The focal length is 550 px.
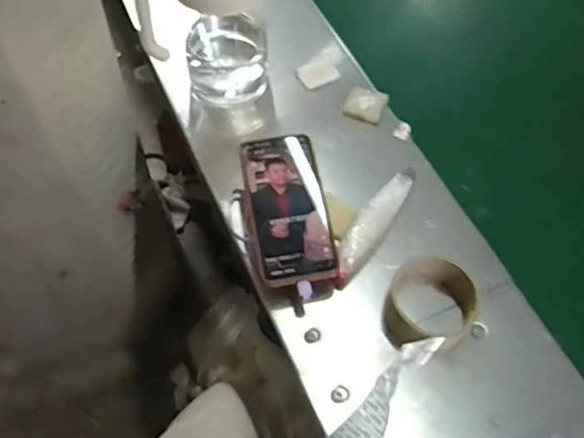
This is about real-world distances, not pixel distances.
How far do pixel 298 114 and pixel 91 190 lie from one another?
0.316 meters

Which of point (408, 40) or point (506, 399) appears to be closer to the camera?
point (506, 399)

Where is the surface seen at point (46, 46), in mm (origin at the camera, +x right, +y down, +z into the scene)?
(-257, -180, 576)

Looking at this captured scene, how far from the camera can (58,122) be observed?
0.642m

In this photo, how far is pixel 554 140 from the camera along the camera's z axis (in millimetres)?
783

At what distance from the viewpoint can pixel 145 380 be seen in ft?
3.762

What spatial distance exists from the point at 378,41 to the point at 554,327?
1.748ft

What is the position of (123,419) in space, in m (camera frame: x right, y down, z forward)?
(-0.335, 0.397, 1.095)

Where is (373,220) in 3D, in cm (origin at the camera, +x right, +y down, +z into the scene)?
(8.6, 0.1, 58.1)

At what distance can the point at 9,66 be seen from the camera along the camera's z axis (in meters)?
0.549

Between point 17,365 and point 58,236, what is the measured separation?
404 millimetres

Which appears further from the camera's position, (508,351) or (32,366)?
(32,366)

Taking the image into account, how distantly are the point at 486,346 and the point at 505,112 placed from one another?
43.9 centimetres

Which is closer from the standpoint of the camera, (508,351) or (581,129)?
(508,351)

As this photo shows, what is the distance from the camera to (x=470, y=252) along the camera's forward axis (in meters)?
0.579

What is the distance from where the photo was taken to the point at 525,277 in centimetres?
74.0

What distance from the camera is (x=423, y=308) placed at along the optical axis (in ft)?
1.769

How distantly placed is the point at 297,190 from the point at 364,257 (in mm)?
97

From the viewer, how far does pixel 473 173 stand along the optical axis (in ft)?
2.738

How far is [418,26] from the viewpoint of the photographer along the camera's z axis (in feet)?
3.050

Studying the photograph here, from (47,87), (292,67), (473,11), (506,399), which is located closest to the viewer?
(506,399)

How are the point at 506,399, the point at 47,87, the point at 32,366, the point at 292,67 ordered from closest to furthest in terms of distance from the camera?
the point at 506,399
the point at 47,87
the point at 292,67
the point at 32,366

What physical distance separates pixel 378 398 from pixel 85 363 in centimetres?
79.1
